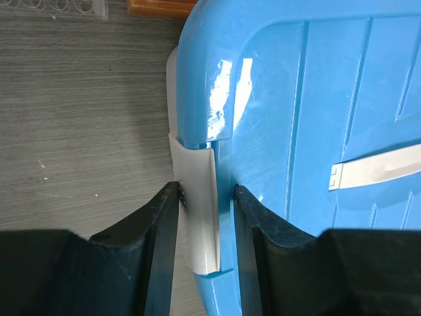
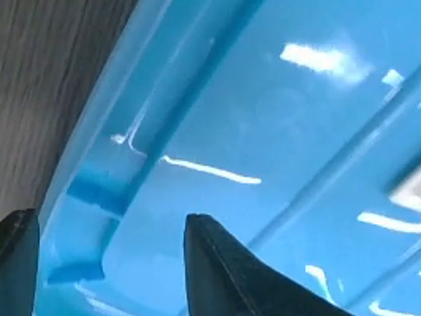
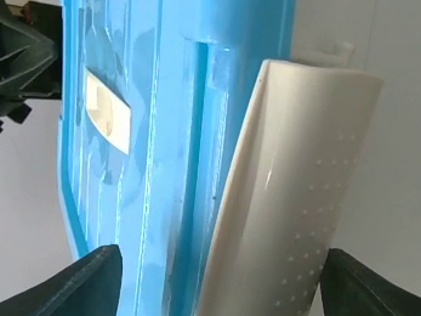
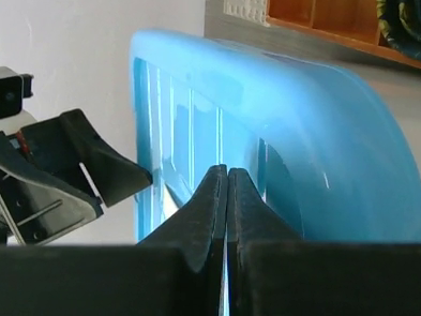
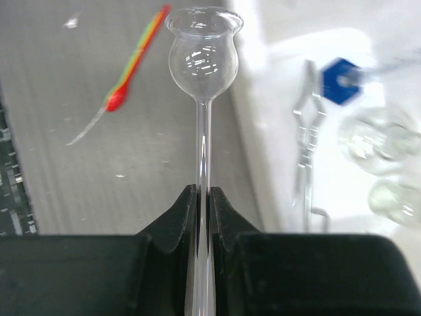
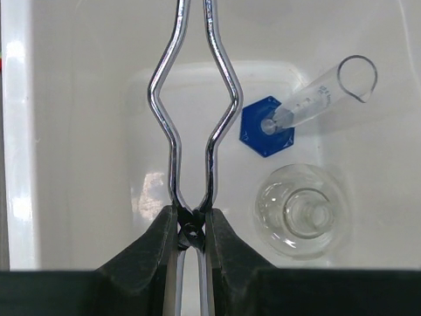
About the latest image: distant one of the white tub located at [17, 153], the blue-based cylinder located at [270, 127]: The blue-based cylinder.
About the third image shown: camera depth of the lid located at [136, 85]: 167 millimeters.
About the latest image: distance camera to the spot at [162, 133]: 324 millimeters.
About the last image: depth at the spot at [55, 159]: 162 millimeters.
